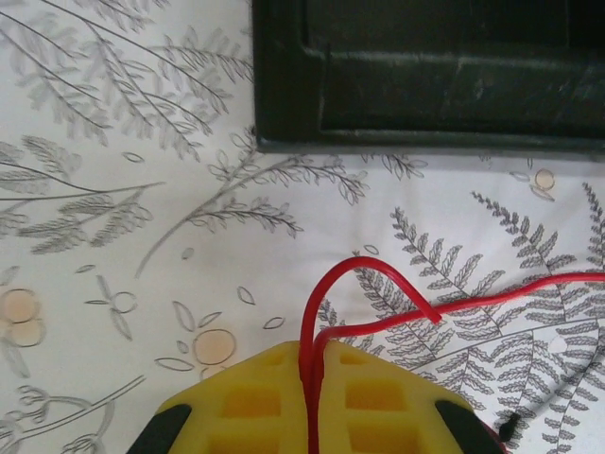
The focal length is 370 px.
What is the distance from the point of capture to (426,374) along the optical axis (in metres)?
0.120

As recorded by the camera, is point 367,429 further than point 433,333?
No

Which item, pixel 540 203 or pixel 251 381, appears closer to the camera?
pixel 251 381

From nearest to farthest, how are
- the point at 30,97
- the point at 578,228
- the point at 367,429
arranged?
the point at 367,429 < the point at 30,97 < the point at 578,228

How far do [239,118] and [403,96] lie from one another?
56 mm

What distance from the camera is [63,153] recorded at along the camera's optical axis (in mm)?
110

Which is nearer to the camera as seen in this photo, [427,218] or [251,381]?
[251,381]

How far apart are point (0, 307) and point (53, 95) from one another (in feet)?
0.212

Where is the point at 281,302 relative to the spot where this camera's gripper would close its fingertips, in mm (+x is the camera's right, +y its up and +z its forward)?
(-9, 11, 22)

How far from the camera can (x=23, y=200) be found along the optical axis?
108 millimetres

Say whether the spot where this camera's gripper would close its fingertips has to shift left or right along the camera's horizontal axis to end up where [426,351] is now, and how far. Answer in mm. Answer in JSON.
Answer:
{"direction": "right", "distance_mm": 38}

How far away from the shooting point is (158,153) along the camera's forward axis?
0.113m

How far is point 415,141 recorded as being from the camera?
0.089 meters

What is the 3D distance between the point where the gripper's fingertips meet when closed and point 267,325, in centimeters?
2.6

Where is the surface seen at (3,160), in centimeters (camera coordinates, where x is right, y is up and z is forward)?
(-8.9, 2.0, 10.8)

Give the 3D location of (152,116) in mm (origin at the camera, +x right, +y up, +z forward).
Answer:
(-48, 34, 114)

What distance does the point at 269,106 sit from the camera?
0.075m

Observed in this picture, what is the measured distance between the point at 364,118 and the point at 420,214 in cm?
5.1

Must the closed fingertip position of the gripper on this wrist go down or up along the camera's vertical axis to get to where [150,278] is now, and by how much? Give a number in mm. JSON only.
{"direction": "up", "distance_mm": 19}

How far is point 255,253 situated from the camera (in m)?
0.115

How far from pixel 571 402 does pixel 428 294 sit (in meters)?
0.064

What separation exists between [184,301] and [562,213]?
0.132m

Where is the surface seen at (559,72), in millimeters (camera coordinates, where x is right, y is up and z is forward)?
(56, 34, 80)

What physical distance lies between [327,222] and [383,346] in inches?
1.73

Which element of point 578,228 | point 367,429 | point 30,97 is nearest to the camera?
point 367,429

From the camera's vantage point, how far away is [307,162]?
11.9 centimetres

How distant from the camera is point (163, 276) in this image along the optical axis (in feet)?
0.367
